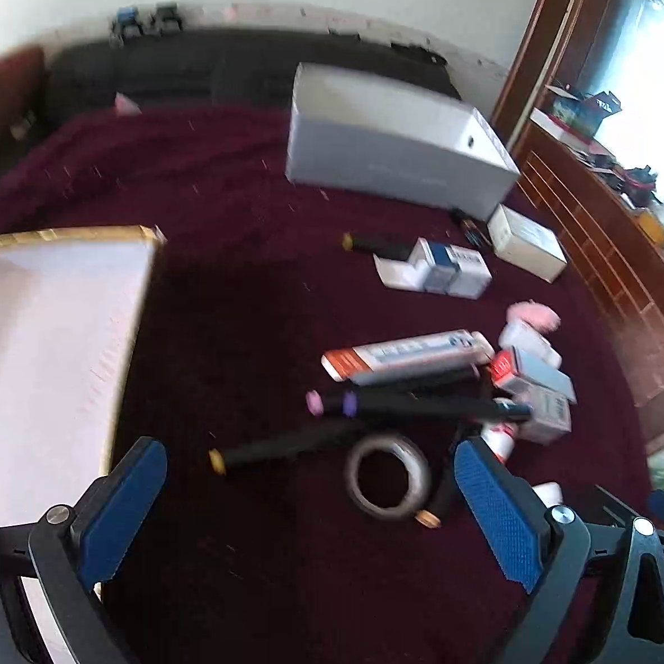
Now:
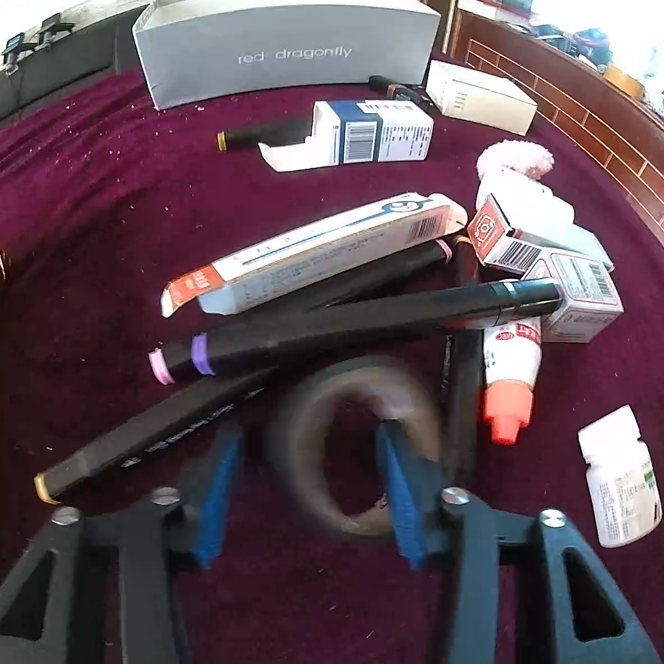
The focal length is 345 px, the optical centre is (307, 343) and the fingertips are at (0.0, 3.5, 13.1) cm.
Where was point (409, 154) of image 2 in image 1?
[468, 293]
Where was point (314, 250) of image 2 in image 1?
[413, 361]
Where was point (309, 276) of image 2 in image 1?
[406, 374]
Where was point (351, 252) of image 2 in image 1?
[429, 366]
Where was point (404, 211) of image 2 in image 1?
[461, 347]
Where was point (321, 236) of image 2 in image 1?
[417, 353]
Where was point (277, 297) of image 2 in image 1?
[388, 382]
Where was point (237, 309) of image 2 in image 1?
[366, 383]
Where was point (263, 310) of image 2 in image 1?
[381, 388]
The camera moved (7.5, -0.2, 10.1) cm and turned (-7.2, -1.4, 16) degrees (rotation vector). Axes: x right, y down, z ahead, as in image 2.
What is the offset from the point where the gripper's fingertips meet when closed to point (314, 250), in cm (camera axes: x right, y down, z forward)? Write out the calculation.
In image 1: (413, 361)
Lens distortion: small
With the camera's turn undone = (413, 361) rotated by (7.2, 1.4, -16) degrees = (418, 287)
Disparity in x = 418 - 314 = 104 px
Pixels from centre = 418 - 307 = 111 px
Depth = (focal length * move right - pixels from centre * move ahead) / disparity = (345 * 7.5 - 111 * 10.1) / 104 = (2587.5 - 1121.1) / 104 = 1466.4 / 104 = 14.1 cm
Right of the camera = (x - centre x) * depth / focal length = (314 - 307) * 14.1 / 345 = 0.3 cm
Down from the camera = (y - centre y) * depth / focal length = (250 - 343) * 14.1 / 345 = -3.8 cm
From the fingertips = (right, down, depth) - fingertips = (0.3, -3.8, 14.1) - (0.0, 3.5, 13.1) = (0.3, -7.3, 1.0) cm
Would the fingertips close on that exact spot? no
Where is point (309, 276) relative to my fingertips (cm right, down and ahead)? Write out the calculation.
In image 1: (406, 374)
Lens distortion: small
With the camera's turn undone = (406, 374) rotated by (7.2, 1.4, -16) degrees = (414, 301)
Disparity in x = 414 - 309 = 105 px
Pixels from centre = 414 - 307 = 107 px
Depth = (focal length * move right - pixels from centre * move ahead) / disparity = (345 * 7.5 - 107 * 10.1) / 105 = (2587.5 - 1080.7) / 105 = 1506.8 / 105 = 14.4 cm
Right of the camera = (x - centre x) * depth / focal length = (309 - 307) * 14.4 / 345 = 0.1 cm
Down from the camera = (y - centre y) * depth / focal length = (276 - 343) * 14.4 / 345 = -2.8 cm
From the fingertips = (right, down, depth) - fingertips = (0.1, -2.8, 14.4) - (0.0, 3.5, 13.1) = (0.1, -6.3, 1.3) cm
Would the fingertips close on that exact spot? no
